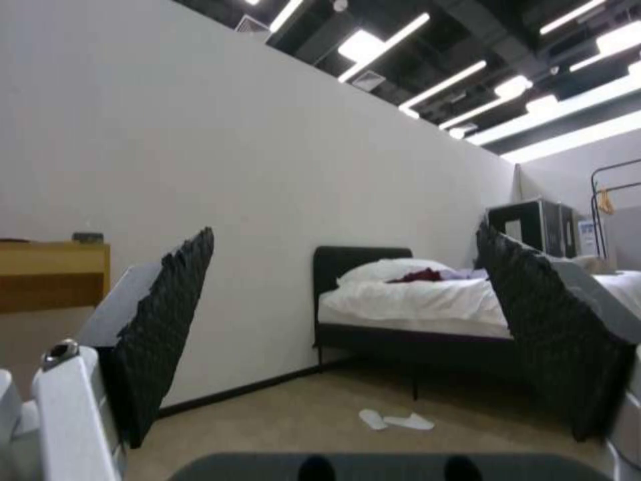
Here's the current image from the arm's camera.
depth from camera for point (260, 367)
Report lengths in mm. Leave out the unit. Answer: 2466
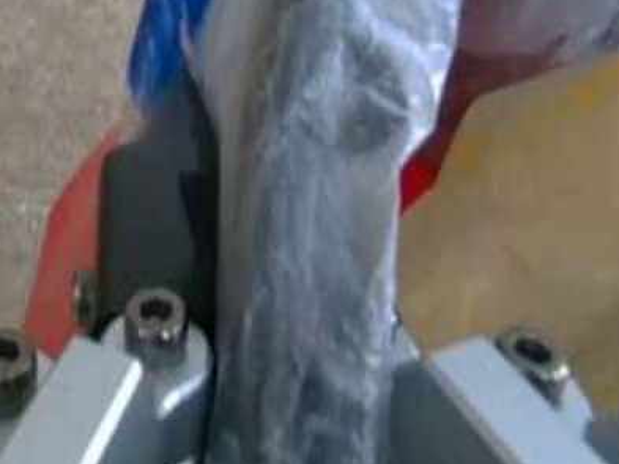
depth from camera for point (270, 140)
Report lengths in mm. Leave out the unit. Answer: 97
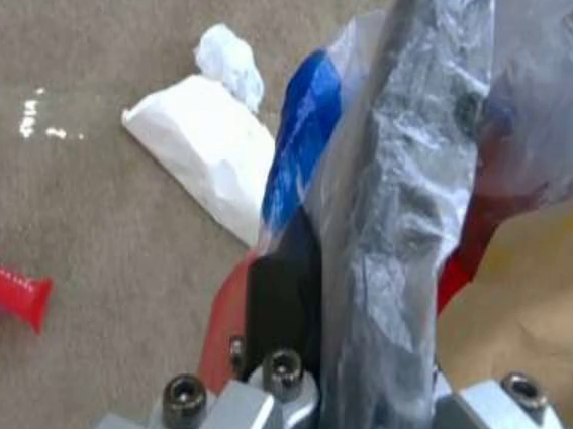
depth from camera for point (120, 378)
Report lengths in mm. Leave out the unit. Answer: 429
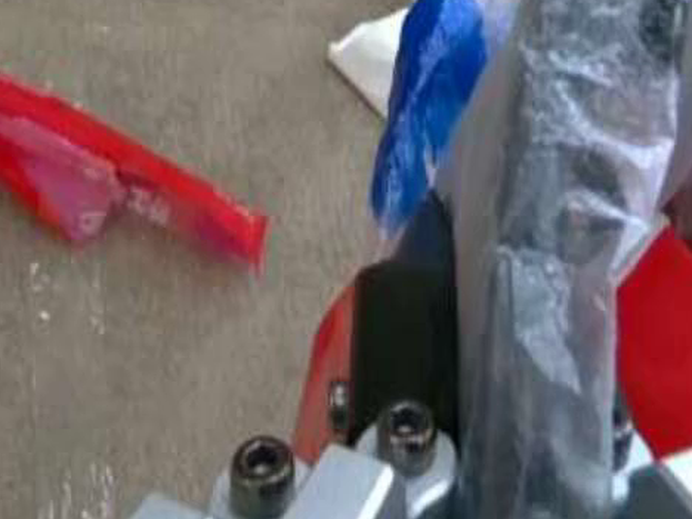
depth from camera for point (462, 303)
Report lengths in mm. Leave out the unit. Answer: 111
